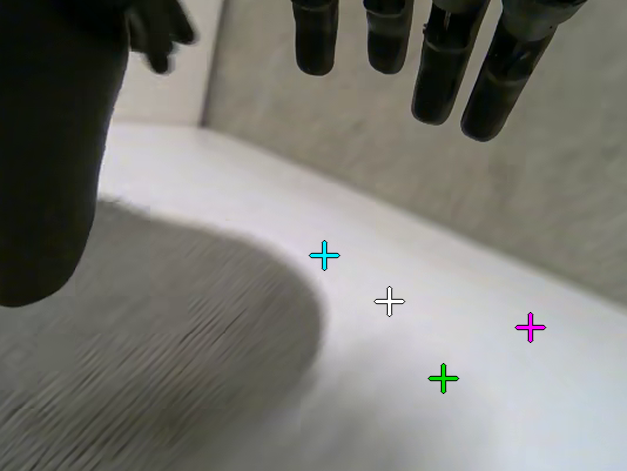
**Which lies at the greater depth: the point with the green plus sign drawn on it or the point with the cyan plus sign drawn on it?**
the point with the cyan plus sign drawn on it

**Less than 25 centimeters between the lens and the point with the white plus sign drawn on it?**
no

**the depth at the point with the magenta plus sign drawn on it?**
46.2 centimeters

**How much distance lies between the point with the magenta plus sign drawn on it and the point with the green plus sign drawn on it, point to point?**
16.4 centimeters

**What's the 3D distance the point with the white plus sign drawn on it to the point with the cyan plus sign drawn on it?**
9.4 centimeters

